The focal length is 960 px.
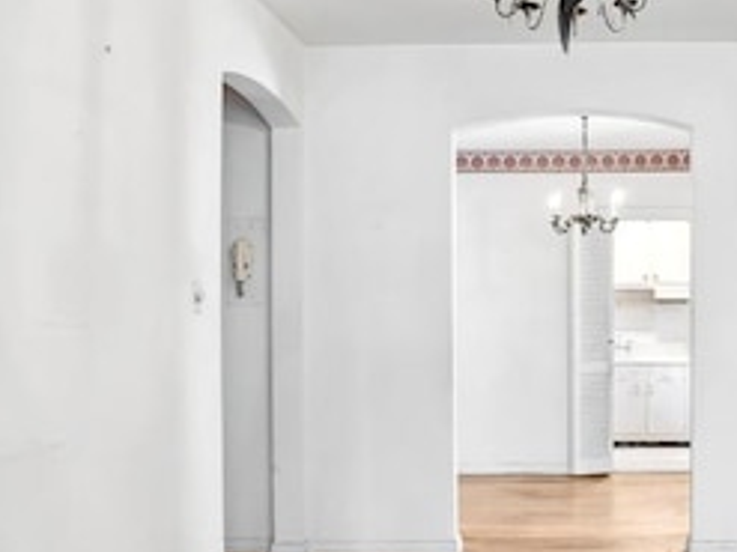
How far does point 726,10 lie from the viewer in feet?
15.4

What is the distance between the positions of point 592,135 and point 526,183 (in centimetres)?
89

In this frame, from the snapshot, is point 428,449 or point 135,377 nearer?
point 135,377

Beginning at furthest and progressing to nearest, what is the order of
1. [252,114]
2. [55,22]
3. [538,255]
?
[538,255] > [252,114] > [55,22]

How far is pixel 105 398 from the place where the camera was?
3.40 meters

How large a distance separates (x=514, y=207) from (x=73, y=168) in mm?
5701

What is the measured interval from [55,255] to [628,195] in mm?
6049

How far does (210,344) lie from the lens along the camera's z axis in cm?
430

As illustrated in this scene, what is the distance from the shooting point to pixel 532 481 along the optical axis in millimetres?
7942

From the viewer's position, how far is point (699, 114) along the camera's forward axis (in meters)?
5.23

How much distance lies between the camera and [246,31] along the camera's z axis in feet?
15.8

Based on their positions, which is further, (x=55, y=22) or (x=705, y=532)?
(x=705, y=532)

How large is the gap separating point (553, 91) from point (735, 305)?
1587 mm

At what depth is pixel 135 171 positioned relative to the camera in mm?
3684

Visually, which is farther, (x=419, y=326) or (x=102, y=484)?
(x=419, y=326)

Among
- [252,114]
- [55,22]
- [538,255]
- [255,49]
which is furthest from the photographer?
[538,255]

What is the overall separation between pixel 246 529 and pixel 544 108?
2945 mm

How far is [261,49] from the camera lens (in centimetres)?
500

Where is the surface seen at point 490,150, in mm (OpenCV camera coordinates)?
(1098, -1095, 8503)

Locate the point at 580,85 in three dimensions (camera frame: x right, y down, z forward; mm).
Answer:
(1202, -1077, 5387)

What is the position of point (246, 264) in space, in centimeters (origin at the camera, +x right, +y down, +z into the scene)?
(-65, -6, 573)

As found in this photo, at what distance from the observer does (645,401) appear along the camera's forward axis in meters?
8.98

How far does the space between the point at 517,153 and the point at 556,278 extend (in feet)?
3.79
